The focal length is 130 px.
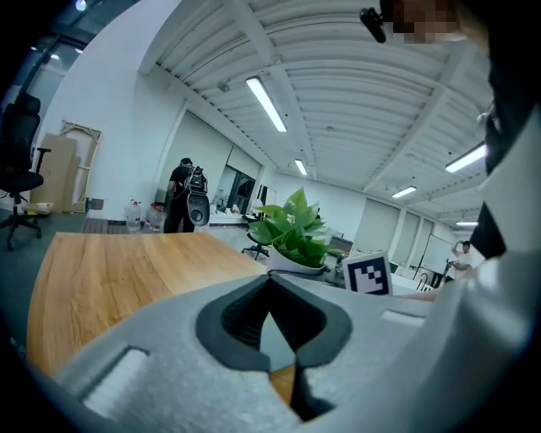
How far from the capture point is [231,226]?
4.435m

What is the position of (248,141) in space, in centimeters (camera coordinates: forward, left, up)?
(378.5, 70.7, 236.0)

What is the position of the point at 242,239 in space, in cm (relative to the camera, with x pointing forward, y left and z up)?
(342.5, 78.6, -70.2)

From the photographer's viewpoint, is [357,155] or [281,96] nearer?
[281,96]

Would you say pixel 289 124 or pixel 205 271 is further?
pixel 289 124

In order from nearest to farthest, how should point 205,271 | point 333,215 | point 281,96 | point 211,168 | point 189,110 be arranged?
point 205,271
point 281,96
point 189,110
point 211,168
point 333,215

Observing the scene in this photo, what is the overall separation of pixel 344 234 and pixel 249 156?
180.61 inches

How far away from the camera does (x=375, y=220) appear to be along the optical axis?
13.476 feet

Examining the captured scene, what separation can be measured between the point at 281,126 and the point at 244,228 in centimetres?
355.7

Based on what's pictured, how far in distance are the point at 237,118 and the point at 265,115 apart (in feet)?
2.793

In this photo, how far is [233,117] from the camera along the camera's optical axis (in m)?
2.684

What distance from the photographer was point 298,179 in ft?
16.415

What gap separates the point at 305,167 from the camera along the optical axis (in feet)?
13.455

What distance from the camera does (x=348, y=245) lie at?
13.522 ft

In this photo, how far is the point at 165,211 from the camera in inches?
78.95

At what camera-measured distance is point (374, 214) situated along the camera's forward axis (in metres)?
4.123

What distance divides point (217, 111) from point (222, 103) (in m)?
0.385
